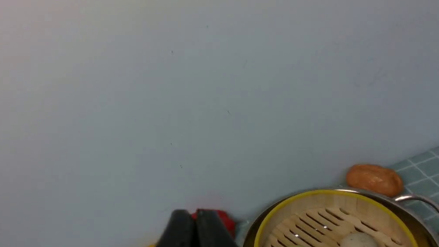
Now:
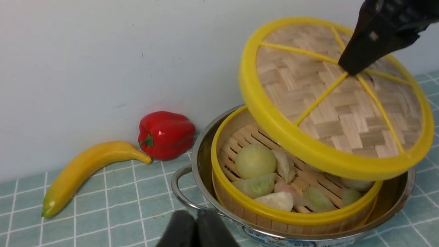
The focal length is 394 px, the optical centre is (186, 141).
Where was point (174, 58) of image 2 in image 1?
[209, 165]
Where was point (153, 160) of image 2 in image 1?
out of view
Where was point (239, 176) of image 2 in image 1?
out of view
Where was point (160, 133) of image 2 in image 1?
hidden
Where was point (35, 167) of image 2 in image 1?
out of view
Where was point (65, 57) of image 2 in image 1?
[114, 180]
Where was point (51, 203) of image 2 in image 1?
out of view
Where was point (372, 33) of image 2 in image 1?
moved
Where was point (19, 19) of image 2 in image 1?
[73, 158]
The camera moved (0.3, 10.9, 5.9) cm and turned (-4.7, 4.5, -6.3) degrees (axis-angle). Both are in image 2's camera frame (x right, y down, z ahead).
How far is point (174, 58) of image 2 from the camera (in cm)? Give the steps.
Match in image 1: (209, 165)
Lens distortion: small
Without the rotation = (209, 165) rotated by (4.7, -4.5, 6.3) degrees = (177, 133)
Shift in y = 133 - 58 = 75 px
Pixels from centre = 133 - 141 = -8 px
Depth = (focal length * move down - pixels from centre * move ahead) / shift = (394 * 10.9 - (-8) * 5.9) / 75 = (4294.6 - (-47.2)) / 75 = 4341.8 / 75 = 57.9 cm
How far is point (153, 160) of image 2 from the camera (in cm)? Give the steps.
Match in image 1: out of view, so can't triangulate
Depth by eye ~ 62.0 cm
